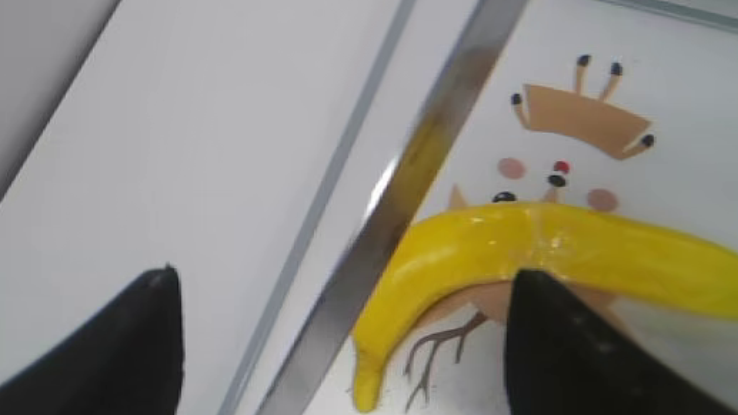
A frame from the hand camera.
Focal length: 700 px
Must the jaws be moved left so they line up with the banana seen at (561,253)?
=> No.
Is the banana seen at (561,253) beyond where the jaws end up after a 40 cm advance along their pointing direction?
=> No.
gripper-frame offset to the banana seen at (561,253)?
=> Right: 9.4 cm, then down: 7.5 cm, then forward: 15.8 cm.
